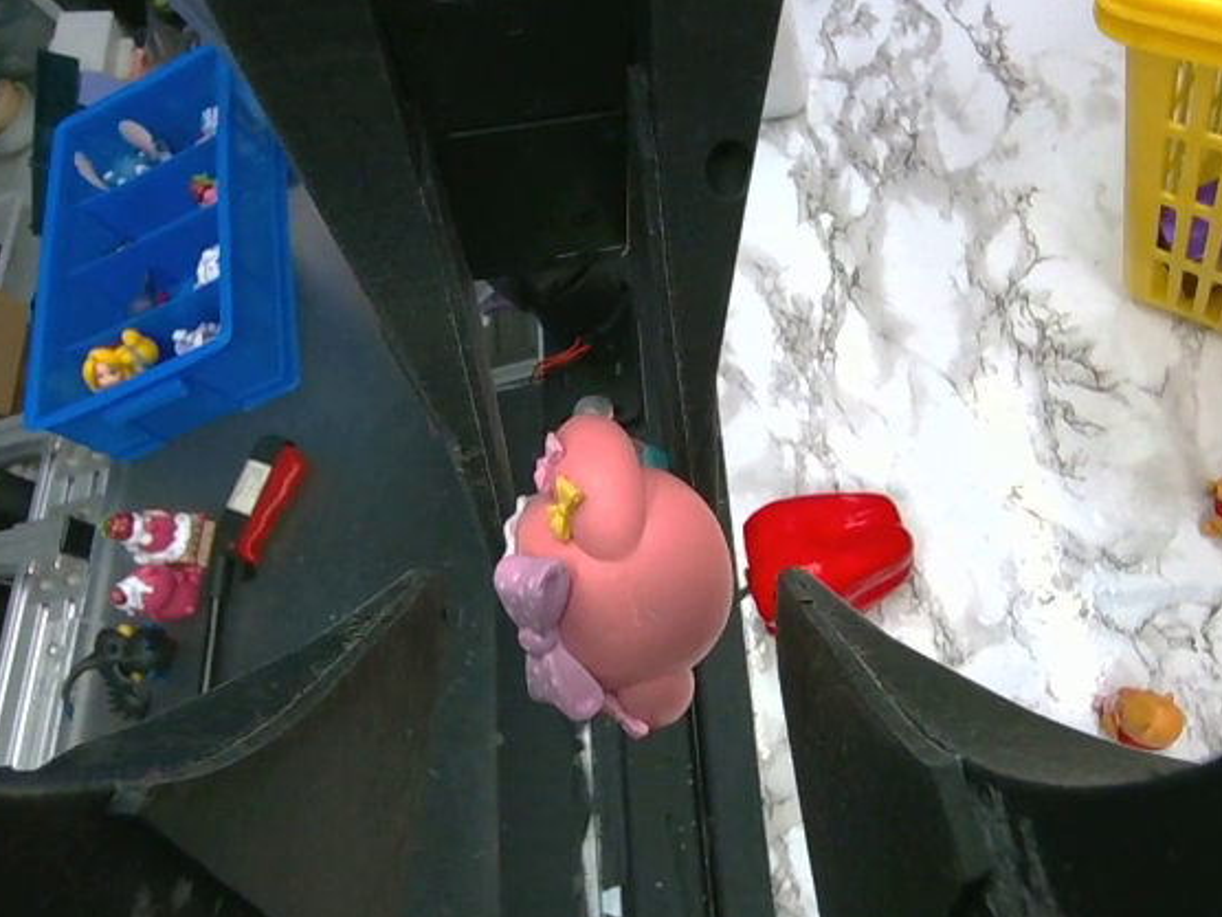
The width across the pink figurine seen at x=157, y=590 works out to 4.0 cm.
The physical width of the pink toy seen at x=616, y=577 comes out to 4.0 cm.
